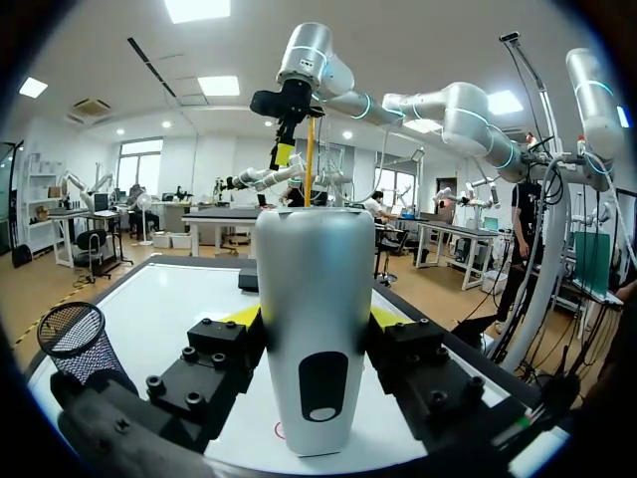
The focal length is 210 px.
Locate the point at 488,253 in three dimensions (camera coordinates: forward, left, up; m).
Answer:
(2.267, -2.423, -0.296)

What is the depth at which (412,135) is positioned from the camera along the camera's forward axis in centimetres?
406.1

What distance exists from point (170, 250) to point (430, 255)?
4.982 metres

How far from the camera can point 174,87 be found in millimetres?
2032

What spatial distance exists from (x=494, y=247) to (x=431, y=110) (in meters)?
4.583

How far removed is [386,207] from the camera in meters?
4.616

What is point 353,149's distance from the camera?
5172 millimetres

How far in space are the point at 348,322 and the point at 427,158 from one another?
6.425 m

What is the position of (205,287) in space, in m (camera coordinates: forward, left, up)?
(0.393, 0.240, -0.116)

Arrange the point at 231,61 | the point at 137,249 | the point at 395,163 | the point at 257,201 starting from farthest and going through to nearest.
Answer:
1. the point at 395,163
2. the point at 257,201
3. the point at 137,249
4. the point at 231,61

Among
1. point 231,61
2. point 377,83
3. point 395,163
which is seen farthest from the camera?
point 395,163

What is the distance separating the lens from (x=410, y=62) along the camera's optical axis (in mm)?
1624

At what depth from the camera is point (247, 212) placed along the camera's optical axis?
1.900m

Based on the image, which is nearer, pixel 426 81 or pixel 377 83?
pixel 426 81

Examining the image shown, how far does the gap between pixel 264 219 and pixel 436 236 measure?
6395 mm

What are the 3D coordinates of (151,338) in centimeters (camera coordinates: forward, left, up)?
(19.7, 23.2, -14.7)

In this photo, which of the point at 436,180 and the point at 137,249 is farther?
the point at 436,180

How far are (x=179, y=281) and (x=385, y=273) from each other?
8.592 ft

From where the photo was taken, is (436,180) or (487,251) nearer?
(487,251)

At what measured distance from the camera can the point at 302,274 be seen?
7.7cm

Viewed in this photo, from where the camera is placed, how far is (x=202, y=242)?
11.456 ft

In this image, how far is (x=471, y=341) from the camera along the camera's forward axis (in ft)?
2.534

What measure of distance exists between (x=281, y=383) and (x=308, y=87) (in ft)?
1.514
